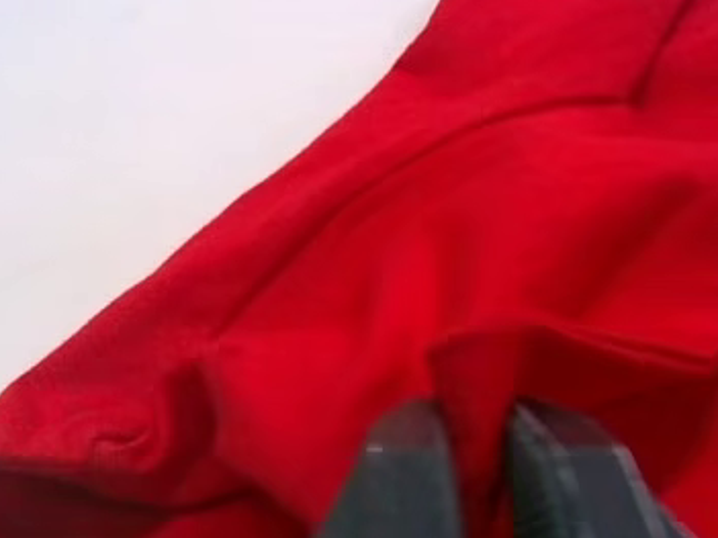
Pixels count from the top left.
For my depth test, please say which of the point at (395, 418) and the point at (438, 213) is the farther object.

point at (438, 213)

For my depth test, please say which of the point at (217, 449) and the point at (377, 264) is the farther object.

point at (377, 264)

Tell me if the point at (626, 266) is beyond 200 mm from the camera.

No

